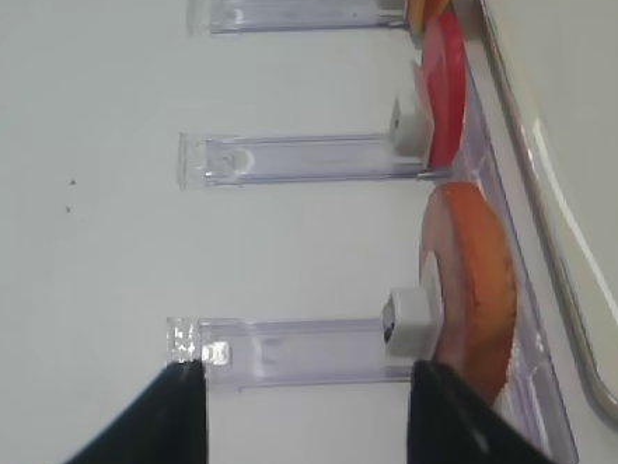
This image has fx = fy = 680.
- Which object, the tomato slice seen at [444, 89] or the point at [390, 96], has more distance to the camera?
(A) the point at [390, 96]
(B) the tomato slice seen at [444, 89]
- A
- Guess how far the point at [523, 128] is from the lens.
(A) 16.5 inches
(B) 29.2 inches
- A
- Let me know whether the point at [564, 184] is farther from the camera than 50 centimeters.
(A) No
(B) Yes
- A
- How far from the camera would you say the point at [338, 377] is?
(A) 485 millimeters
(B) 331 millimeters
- B
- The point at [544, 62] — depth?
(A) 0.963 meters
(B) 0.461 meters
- B
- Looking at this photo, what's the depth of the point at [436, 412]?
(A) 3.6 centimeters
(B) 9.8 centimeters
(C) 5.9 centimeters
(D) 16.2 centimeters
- B
